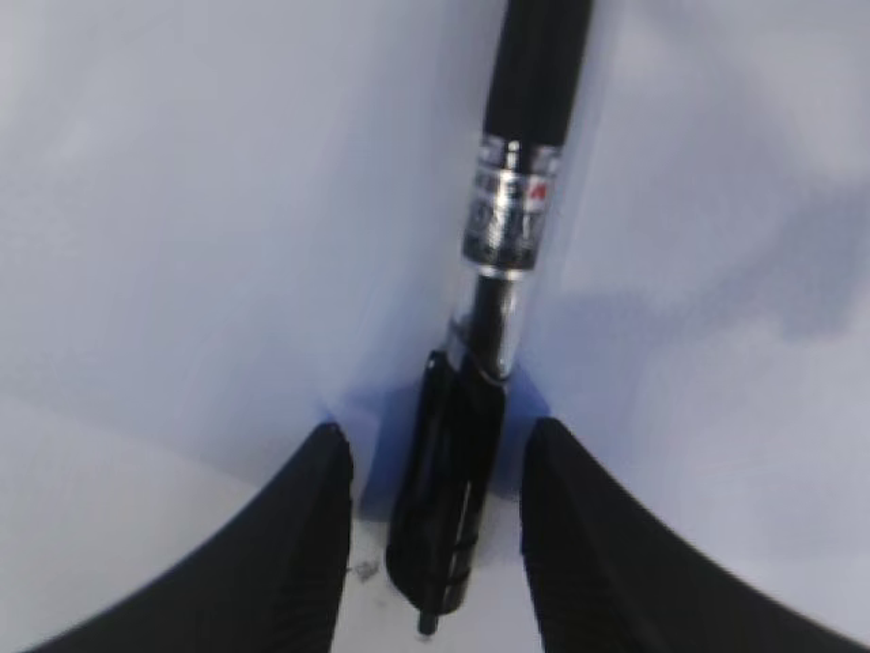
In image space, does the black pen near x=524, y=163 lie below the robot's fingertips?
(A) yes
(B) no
(B)
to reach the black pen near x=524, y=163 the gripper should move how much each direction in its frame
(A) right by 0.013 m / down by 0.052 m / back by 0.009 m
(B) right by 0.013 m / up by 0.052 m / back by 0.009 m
(B)
